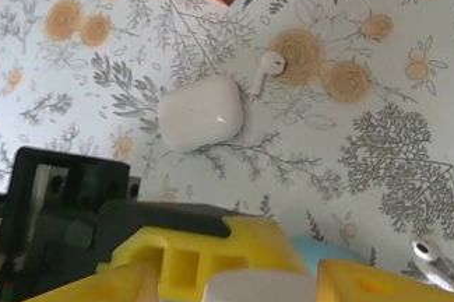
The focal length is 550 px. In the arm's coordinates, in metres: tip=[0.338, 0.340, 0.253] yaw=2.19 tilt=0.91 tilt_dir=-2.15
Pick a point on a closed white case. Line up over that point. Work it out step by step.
Closed white case: at (201, 113)
Going straight down, the gripper lands at: (294, 289)
Gap right in the picture ≈ -0.120 m
Gap up in the picture ≈ 0.114 m
Picture right, in the arm's axes = (cos(yaw), sin(yaw)) = (cos(2.19), sin(2.19)) = (-0.580, 0.814)
Picture up, in the arm's axes = (-sin(yaw), cos(yaw)) = (-0.814, -0.580)
Move = gap right × picture right + gap up × picture up = -0.120 × (-0.580, 0.814) + 0.114 × (-0.814, -0.580) = (-0.023, -0.164) m
New position = tip + move = (0.338, 0.340) + (-0.023, -0.164) = (0.315, 0.176) m
Length of the move = √((-0.023)² + (-0.164)²) = 0.166 m
Lined up before moving (within 0.02 m)? 0.166 ≥ 0.02, so no
